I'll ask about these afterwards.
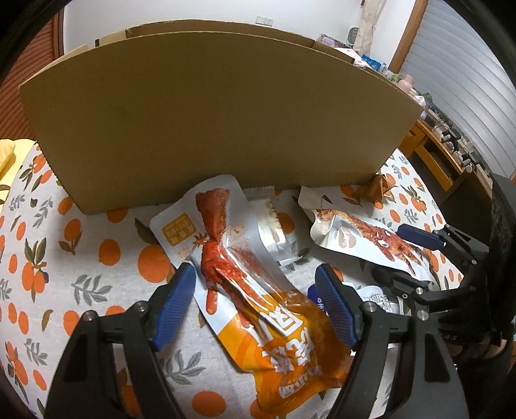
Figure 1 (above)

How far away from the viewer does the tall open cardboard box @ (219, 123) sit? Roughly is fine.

10 cm.

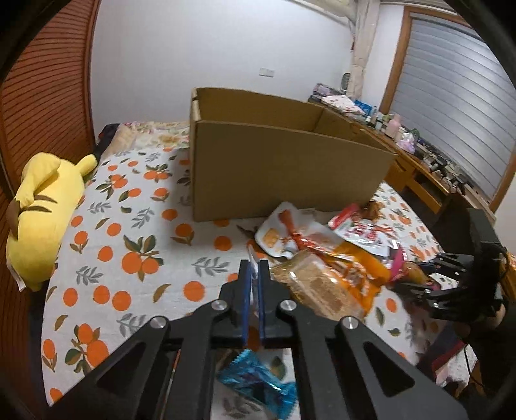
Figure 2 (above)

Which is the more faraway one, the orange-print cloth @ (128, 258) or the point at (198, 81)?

The point at (198, 81).

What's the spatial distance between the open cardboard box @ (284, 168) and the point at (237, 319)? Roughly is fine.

17 cm.

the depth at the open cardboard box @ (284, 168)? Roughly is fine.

21 cm.

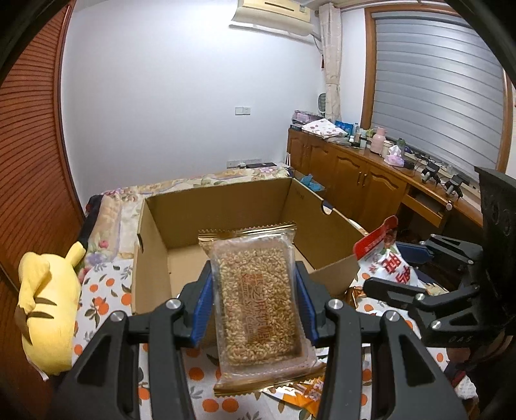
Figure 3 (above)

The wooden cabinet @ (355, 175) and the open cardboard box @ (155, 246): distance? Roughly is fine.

160 cm.

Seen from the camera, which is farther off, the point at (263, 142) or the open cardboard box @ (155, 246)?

The point at (263, 142).

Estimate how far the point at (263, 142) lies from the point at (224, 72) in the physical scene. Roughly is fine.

94 cm.

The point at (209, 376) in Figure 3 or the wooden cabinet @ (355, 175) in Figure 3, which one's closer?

The point at (209, 376) in Figure 3.

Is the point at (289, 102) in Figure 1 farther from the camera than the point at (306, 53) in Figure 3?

No.

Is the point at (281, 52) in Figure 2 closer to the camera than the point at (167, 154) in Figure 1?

No.

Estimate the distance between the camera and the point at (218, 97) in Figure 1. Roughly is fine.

8 cm.

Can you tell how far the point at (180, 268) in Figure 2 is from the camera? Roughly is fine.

18 cm.

